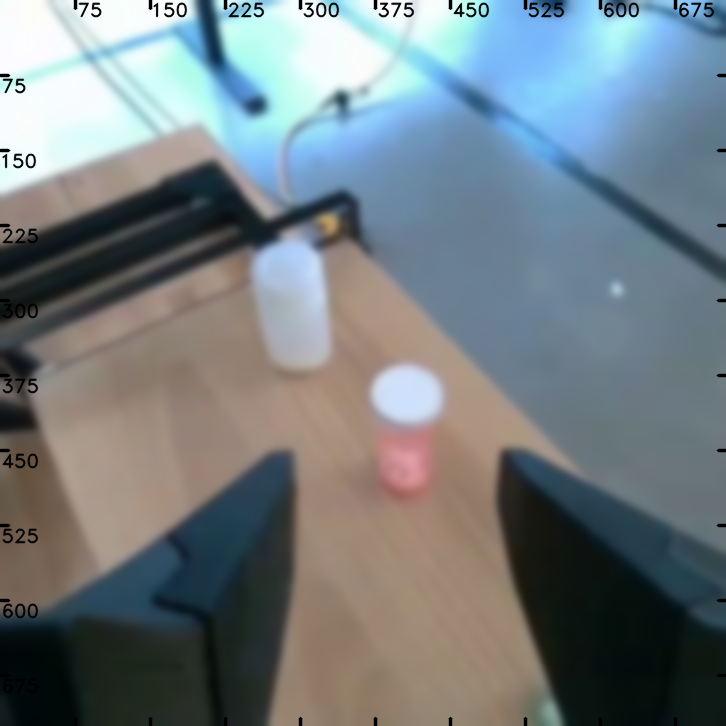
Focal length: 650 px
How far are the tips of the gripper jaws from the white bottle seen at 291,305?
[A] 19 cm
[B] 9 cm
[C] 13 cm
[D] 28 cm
[A] 19 cm
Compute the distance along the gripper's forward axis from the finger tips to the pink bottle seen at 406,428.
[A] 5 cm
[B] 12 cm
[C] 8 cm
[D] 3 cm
[B] 12 cm
